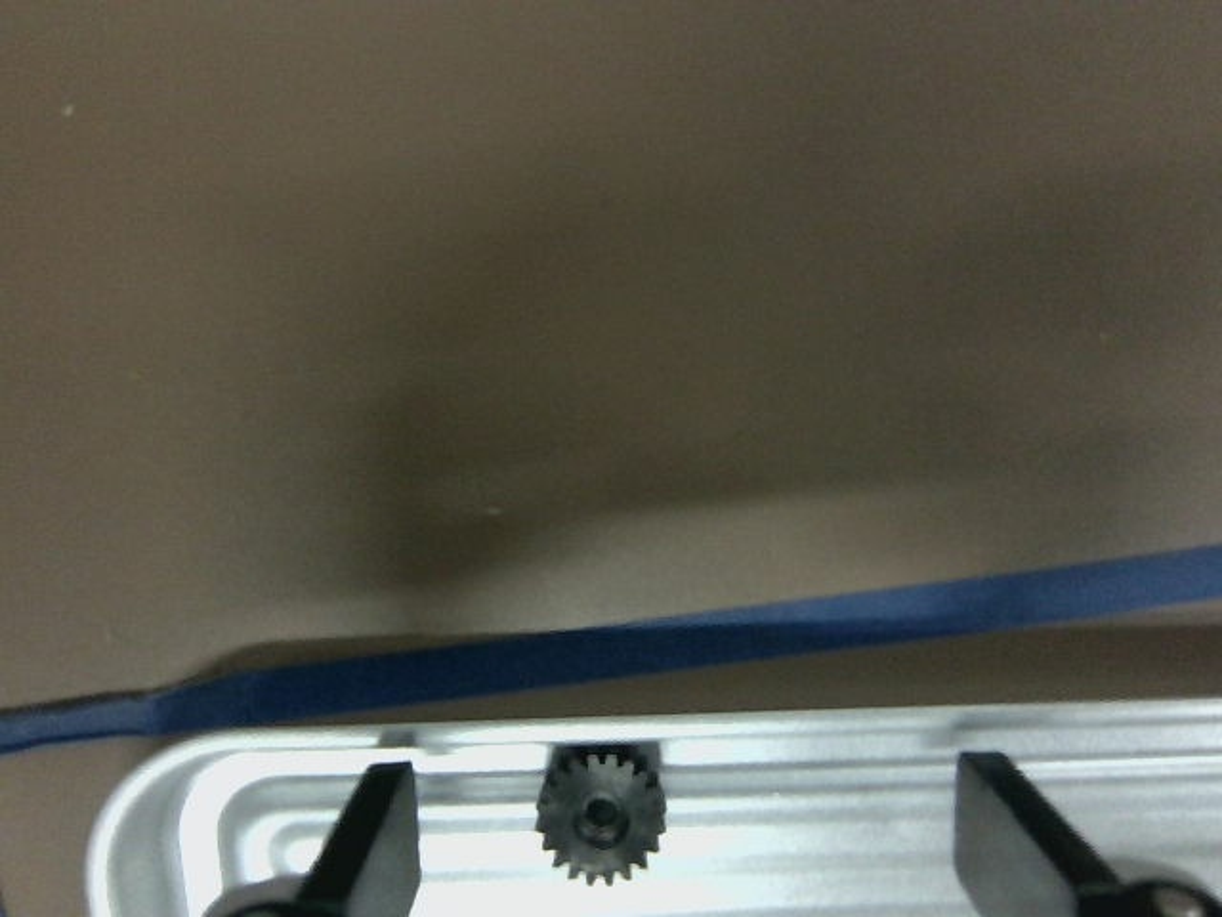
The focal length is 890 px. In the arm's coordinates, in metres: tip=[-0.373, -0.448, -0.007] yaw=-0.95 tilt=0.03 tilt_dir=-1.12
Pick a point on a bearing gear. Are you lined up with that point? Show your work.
Bearing gear: pixel (600, 801)
Where the gripper would land: (680, 778)
Error right in the image ≈ -0.014 m
Error up in the image ≈ 0.001 m
Image right, in the arm's axes = (cos(yaw), sin(yaw)) = (cos(-0.95), sin(-0.95)) = (0.582, -0.813)
Image up, in the arm's axes = (-sin(yaw), cos(yaw)) = (0.813, 0.582)
Move = error right × image right + error up × image up = -0.014 × (0.582, -0.813) + 0.001 × (0.813, 0.582) = (-0.007, 0.012) m
Target = tip + move = (-0.373, -0.448) + (-0.007, 0.012) = (-0.380, -0.436) m
Length of the move = √((-0.007)² + 0.012²) = 0.014 m
Lined up (within 0.02 m)? 0.014 < 0.02, so yes
